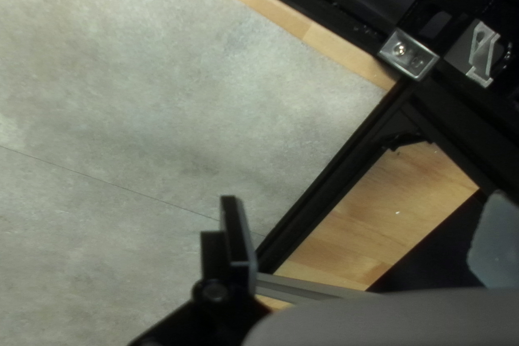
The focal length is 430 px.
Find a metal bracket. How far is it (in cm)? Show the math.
Position in the image: (408, 54)
Opposite edges: (386, 41), (429, 70)
Apparent size = sqrt((429 - 386)^2 + (70 - 41)^2) = 52 px
True size ≈ 3.5 cm
Depth = focal length * true size / apparent size = 430 * 3.5 / 52 = 28.9 cm
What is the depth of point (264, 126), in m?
0.327
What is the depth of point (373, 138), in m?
0.322
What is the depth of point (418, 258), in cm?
44.6
